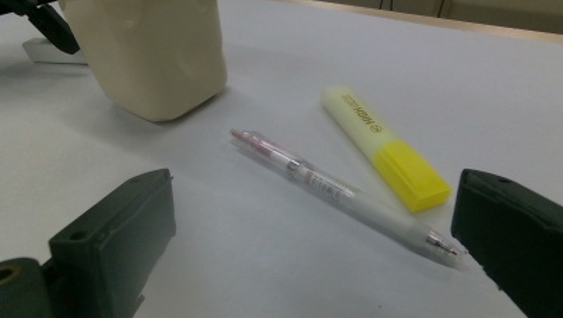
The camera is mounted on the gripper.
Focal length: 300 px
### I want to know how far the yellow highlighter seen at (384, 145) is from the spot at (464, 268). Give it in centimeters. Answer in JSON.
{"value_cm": 7.5}

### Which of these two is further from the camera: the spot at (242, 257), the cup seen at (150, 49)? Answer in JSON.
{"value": "cup seen at (150, 49)"}

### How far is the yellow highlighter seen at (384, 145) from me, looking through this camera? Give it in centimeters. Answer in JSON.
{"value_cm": 17.9}

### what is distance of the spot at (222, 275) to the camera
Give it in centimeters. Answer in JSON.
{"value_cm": 13.8}

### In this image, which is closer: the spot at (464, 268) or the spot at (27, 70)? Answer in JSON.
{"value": "spot at (464, 268)"}

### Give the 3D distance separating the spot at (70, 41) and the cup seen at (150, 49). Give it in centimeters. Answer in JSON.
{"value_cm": 14.5}

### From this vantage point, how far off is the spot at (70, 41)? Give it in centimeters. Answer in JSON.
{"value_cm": 27.2}

